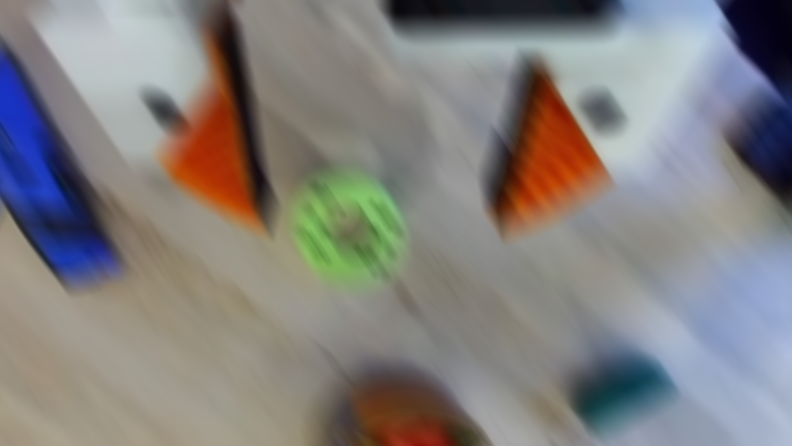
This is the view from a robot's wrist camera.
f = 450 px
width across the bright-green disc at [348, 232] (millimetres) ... 87
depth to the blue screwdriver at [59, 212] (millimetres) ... 337
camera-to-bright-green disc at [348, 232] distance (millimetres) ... 389
